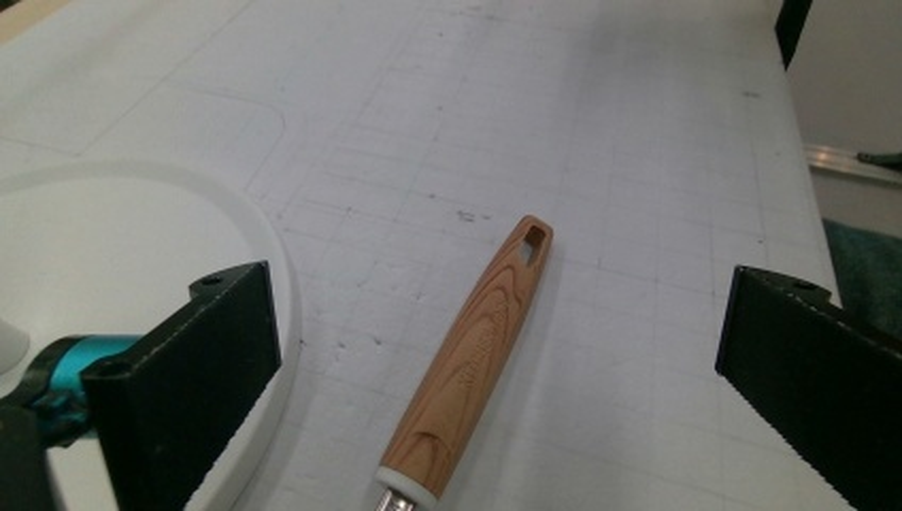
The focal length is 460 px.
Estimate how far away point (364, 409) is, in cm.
16.5
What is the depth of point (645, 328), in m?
0.18
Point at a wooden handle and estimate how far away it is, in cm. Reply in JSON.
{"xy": [432, 431], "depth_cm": 14.0}
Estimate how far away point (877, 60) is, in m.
1.14
